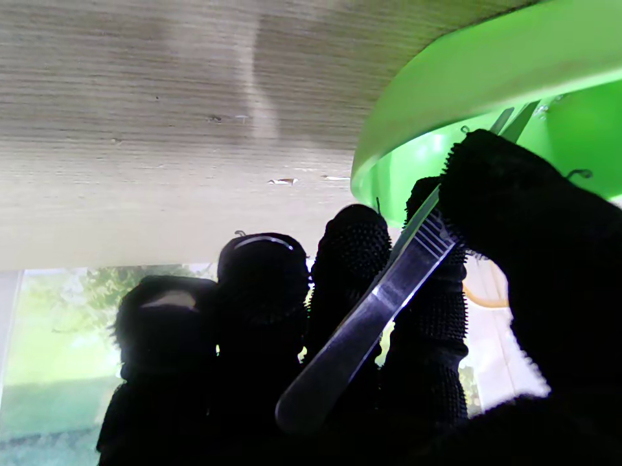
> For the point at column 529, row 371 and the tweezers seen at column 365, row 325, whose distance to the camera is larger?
The point at column 529, row 371, I'd say.
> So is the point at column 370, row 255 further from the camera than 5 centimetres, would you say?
yes
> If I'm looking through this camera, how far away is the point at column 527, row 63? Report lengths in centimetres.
Maybe 6.7 centimetres.
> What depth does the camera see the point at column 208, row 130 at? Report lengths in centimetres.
The point at column 208, row 130 sits about 13.9 centimetres away.
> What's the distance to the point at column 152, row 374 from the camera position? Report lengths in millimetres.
Estimated at 91 millimetres.
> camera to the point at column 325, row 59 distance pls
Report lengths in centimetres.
About 10.4 centimetres from the camera.
